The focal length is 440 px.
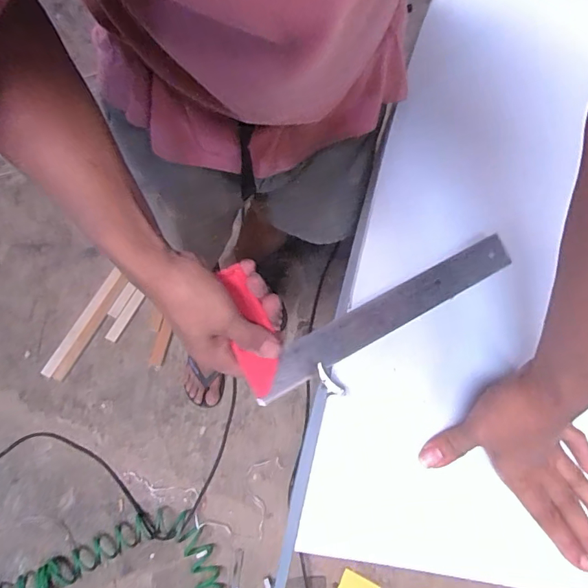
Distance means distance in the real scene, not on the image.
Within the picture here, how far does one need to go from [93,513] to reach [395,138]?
108.0 cm

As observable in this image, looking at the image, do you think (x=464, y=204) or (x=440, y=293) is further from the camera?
(x=464, y=204)

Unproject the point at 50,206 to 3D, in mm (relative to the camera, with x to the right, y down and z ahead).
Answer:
(-743, -266, 1298)

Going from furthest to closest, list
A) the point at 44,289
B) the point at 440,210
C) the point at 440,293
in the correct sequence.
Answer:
1. the point at 44,289
2. the point at 440,210
3. the point at 440,293

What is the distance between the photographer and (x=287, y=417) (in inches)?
44.42

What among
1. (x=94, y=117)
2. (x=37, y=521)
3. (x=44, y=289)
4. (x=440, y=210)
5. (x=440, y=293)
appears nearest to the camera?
(x=94, y=117)

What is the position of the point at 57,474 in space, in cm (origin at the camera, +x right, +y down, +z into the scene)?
(-59.5, 45.5, 108.5)

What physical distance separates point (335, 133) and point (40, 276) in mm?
1064

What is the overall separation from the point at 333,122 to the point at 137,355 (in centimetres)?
88.1

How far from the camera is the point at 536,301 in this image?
46.2 centimetres

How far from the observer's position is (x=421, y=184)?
1.698 ft

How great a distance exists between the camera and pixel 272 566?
3.373 feet

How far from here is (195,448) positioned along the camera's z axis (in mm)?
1088

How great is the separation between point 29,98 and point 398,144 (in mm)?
392

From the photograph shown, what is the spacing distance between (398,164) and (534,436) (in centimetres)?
32.5

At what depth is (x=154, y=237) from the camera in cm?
35.8

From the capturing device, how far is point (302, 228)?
2.617ft

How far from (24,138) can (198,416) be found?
0.916 m

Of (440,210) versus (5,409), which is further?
(5,409)

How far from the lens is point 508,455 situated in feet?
1.152

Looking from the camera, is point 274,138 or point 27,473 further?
point 27,473

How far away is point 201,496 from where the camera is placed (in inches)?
41.38

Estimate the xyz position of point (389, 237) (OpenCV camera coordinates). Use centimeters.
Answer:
(10.5, -6.2, 48.4)
